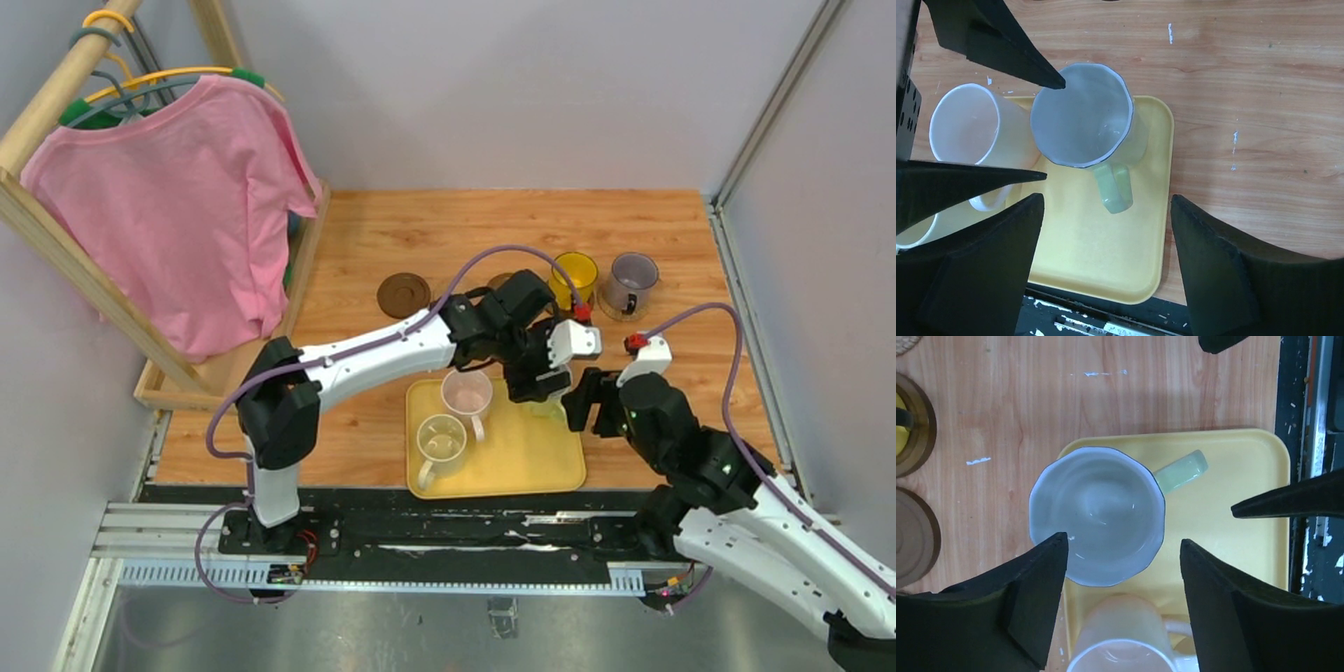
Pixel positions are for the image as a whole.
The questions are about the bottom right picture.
Q: Does the cup at 1097,516 sit on the left-hand side of the gripper in this picture?
[1] No
[2] Yes
A: 2
Q: Distance from the jaw tips to the cup at 1097,516 along the approach axis?
[1] 7 cm
[2] 4 cm
A: 2
Q: left or right for the tray at 1246,470
[1] right
[2] left
A: 1
